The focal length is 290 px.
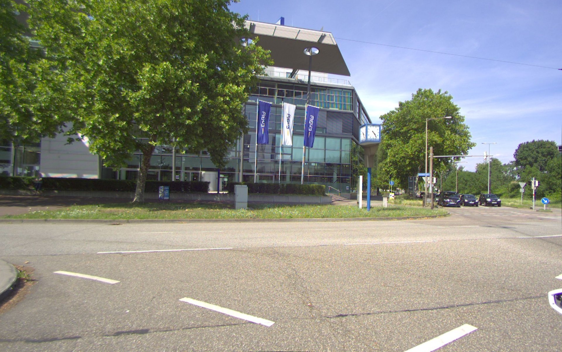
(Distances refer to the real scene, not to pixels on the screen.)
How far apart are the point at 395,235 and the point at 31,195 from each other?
25.5 meters

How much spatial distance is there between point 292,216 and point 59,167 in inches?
1353

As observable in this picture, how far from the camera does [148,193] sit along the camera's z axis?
25.9 meters

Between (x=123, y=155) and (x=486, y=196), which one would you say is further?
(x=486, y=196)

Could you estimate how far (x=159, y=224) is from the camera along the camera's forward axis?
35.6 ft

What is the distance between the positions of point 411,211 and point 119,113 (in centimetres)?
1746

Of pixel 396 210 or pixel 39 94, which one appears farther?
pixel 396 210

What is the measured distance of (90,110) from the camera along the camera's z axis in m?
14.3

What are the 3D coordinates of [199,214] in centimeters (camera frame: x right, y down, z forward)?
(-383, 160, 1315)

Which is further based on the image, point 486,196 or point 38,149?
point 486,196

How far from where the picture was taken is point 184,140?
15547 mm

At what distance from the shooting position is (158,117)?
625 inches

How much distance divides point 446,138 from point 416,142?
3.65 meters

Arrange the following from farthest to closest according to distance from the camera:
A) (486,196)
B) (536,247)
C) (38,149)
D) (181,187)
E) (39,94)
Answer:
(486,196), (38,149), (181,187), (39,94), (536,247)

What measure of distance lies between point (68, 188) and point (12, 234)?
19.7 metres

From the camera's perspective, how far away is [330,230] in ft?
32.4

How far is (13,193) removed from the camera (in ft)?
72.7

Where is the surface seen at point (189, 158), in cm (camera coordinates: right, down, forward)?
(-1479, -293, 4556)

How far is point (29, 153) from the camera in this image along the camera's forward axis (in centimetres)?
3653

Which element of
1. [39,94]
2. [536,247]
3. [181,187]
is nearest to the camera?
[536,247]

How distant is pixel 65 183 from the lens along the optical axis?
24.8 m

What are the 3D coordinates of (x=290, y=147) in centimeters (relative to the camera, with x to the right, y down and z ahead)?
(114, -433, 4262)

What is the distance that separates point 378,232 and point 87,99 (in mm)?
15911
